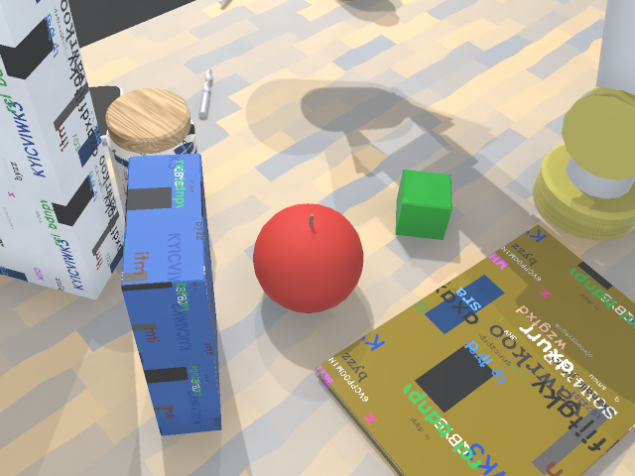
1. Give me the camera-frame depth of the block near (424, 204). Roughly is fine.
56 centimetres
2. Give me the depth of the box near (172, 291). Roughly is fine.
34 centimetres
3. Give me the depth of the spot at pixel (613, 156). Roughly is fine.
53 centimetres
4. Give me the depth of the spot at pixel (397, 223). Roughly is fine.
58 centimetres
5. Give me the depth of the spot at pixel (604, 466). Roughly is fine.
47 centimetres
